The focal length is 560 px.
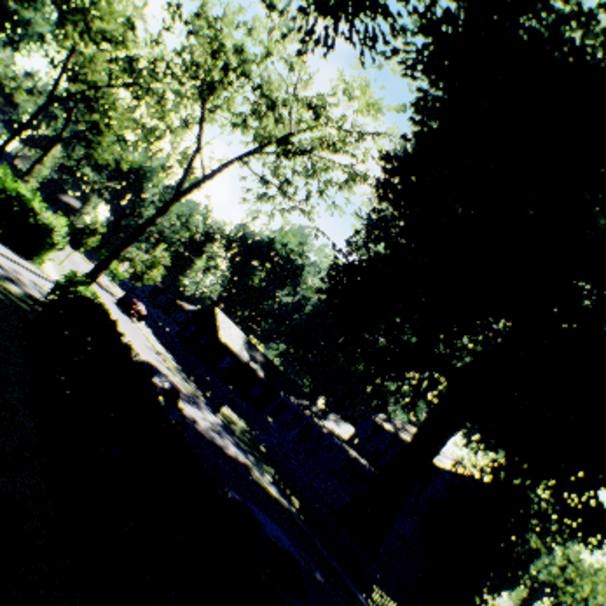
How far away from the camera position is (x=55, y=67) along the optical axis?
6011cm

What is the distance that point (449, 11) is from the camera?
629 inches

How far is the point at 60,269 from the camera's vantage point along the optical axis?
43.5m

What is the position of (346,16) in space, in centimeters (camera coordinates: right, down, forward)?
(124, -785, 1503)

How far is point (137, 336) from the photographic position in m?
46.7

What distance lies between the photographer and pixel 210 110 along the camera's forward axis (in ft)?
130

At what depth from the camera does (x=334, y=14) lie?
15.3 m

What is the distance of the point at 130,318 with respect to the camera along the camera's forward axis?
56222 mm

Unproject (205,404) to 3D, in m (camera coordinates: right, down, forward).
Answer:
(-6.99, 7.35, 41.89)

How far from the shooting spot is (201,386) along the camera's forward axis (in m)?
47.2

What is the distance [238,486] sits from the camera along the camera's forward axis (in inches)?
977

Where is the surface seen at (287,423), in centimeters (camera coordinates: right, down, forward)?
(-135, 1193, 5637)
